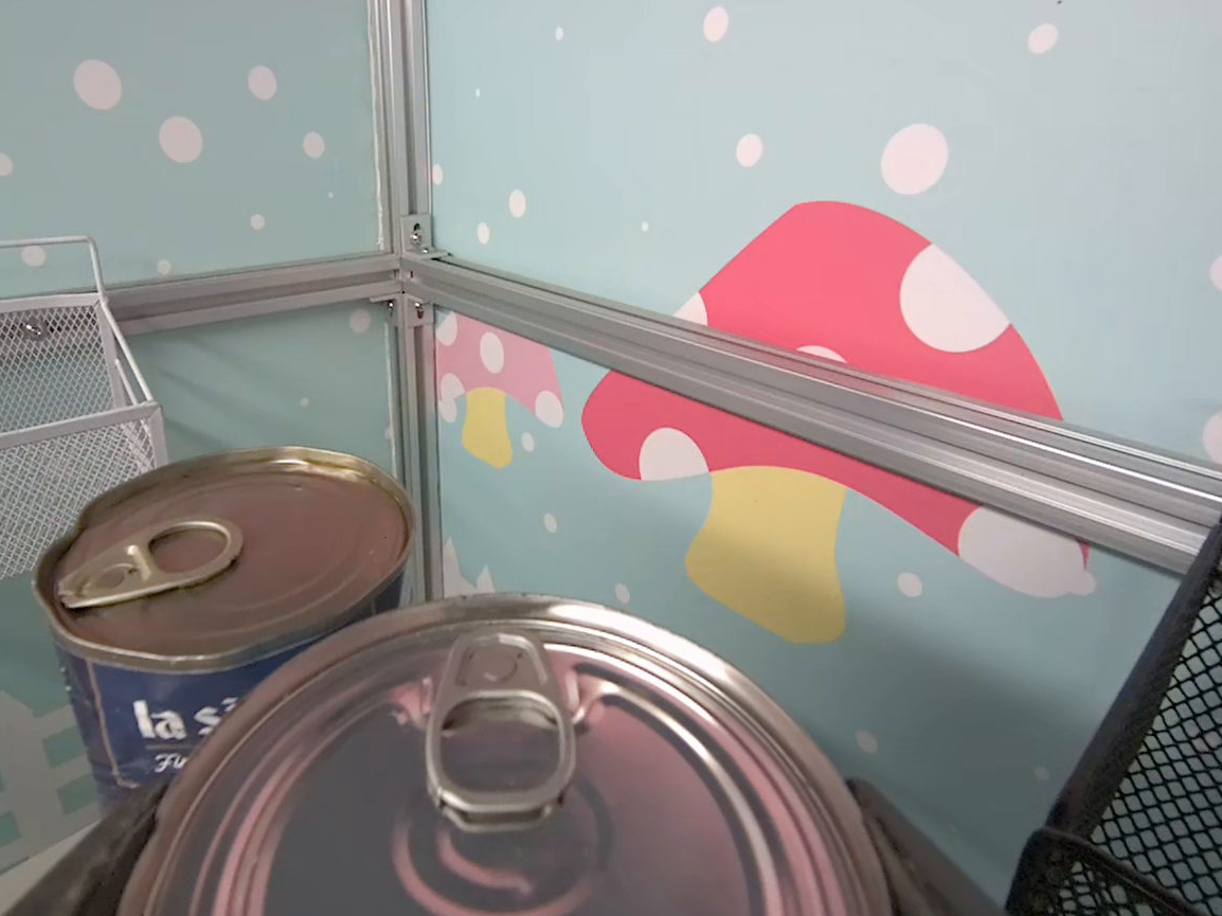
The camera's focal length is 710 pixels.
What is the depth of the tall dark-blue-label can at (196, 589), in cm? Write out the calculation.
Physical size ≈ 7.5 cm
Endpoints: (67, 688), (365, 461)
Apparent size = sqrt((365 - 67)^2 + (688 - 461)^2) = 375 px
Distance from the camera = focal length * physical size / apparent size = 710 * 7.5 / 375 = 14.2 cm
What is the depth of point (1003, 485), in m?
0.28
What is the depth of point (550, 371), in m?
0.54
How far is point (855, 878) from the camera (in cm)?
7.5
